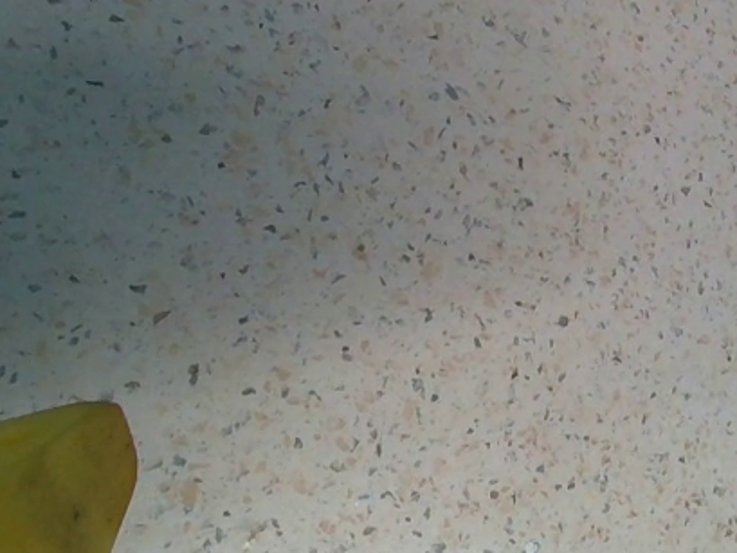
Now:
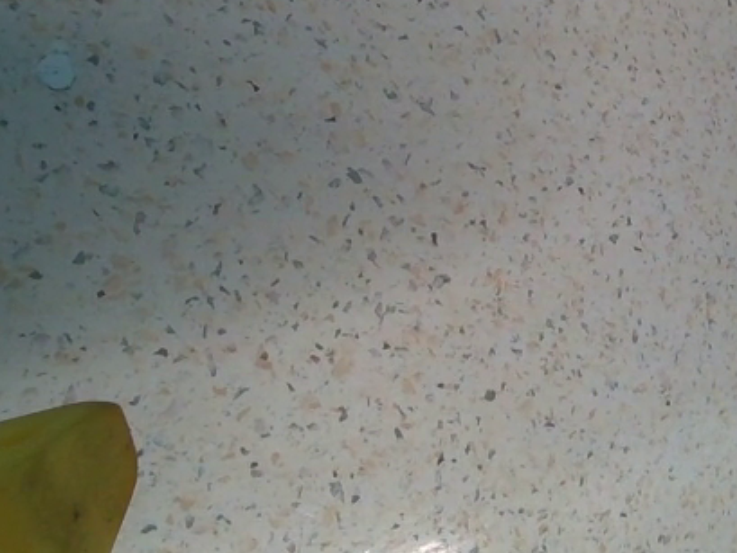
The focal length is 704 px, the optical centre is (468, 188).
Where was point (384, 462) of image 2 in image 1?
[463, 368]
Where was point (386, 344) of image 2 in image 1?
[471, 256]
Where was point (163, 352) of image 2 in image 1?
[271, 229]
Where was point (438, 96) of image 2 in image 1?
[531, 30]
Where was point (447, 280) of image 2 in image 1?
[530, 204]
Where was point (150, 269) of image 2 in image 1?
[265, 150]
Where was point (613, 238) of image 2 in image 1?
[685, 190]
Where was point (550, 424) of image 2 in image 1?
[618, 359]
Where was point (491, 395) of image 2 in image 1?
[564, 321]
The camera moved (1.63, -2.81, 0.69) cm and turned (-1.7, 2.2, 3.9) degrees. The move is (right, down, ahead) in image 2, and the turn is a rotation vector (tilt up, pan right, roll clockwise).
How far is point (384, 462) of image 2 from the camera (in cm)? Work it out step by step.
In image 1: (463, 368)
Lens distortion: small
Without the rotation = (463, 368) rotated by (1.7, -2.2, -3.9) degrees = (448, 347)
Disparity in y = 347 - 462 = -115 px
Pixels from centre = 347 - 188 = 159 px
Depth = (focal length × move down - pixels from centre × move ahead) / disparity = (704 × (-2.81) - 159 × 0.69) / (-115) = (-1978.24 - 109.71) / (-115) = -2087.95 / (-115) = 18.2 cm
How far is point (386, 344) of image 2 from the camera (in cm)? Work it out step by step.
In image 1: (471, 256)
Lens distortion: small
Without the rotation = (471, 256) rotated by (1.7, -2.2, -3.9) degrees = (448, 236)
Disparity in y = 236 - 344 = -108 px
Pixels from centre = 236 - 188 = 48 px
Depth = (focal length × move down - pixels from centre × move ahead) / disparity = (704 × (-2.81) - 48 × 0.69) / (-108) = (-1978.24 - 33.12) / (-108) = -2011.36 / (-108) = 18.6 cm
